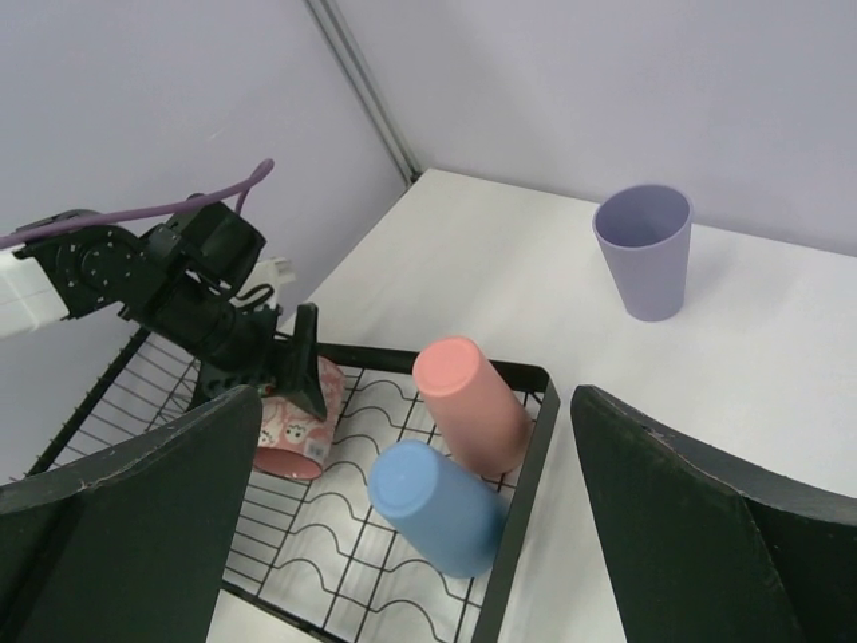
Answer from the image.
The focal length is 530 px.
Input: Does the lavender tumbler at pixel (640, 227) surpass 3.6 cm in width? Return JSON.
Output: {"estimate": true}
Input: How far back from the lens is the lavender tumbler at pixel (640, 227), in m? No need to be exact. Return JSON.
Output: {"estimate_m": 0.53}
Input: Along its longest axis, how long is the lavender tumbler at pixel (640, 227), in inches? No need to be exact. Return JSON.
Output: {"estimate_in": 6}
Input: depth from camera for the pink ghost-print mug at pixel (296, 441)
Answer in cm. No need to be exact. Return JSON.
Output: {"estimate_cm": 53}
